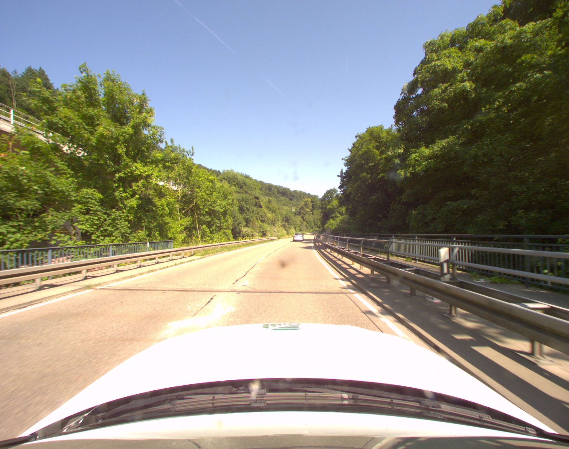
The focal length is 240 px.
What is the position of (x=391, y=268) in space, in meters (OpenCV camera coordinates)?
(2.47, 1.02, 5.58)

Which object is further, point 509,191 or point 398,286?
point 509,191

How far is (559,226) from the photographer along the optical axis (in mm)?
10230

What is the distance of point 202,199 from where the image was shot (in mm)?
23108

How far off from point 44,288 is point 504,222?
68.4ft

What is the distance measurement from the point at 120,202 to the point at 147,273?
5.29 meters

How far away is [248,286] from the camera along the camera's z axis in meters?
7.00

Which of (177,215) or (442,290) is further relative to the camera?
(177,215)

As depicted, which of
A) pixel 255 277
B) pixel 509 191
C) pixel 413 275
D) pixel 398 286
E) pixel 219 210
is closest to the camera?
pixel 413 275

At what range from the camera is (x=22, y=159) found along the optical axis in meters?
6.81

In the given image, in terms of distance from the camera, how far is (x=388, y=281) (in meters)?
6.77

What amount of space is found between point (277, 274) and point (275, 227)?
186 ft

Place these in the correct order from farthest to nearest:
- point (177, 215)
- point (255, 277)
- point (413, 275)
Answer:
point (177, 215)
point (255, 277)
point (413, 275)

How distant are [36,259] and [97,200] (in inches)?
123

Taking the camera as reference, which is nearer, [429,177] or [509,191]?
[509,191]

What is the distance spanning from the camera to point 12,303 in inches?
186

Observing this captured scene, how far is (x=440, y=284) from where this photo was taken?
3.83 m

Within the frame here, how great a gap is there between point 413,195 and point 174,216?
62.7ft

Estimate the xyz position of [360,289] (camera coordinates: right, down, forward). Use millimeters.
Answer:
(2035, 1727, 6437)

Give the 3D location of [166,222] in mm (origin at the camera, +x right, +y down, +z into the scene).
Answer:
(-8247, -147, 16492)

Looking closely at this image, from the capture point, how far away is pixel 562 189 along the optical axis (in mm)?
10191

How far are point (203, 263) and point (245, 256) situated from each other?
3.81 metres

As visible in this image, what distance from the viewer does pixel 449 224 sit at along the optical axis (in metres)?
16.5
